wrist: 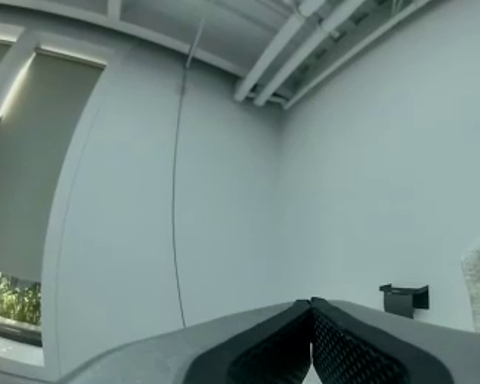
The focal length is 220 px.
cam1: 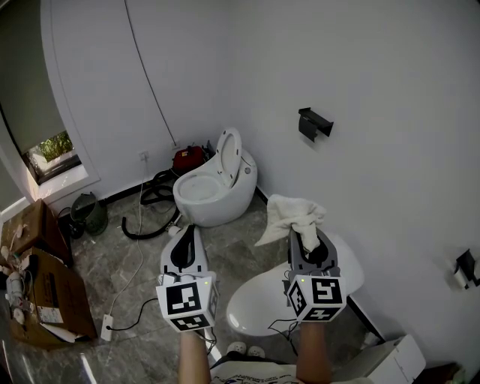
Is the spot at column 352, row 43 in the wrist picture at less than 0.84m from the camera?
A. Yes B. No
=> B
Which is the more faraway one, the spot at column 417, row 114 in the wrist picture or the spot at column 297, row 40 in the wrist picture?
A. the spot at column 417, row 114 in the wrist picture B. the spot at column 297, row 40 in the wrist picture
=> B
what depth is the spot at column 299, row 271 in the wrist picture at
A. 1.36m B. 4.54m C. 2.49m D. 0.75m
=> A
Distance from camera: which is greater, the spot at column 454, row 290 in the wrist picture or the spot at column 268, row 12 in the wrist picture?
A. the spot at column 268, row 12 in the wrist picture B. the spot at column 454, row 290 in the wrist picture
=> A
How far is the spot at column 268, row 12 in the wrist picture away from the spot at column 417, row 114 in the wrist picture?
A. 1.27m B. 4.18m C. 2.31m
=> A
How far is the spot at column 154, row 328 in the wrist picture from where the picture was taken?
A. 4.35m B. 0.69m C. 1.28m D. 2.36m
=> C
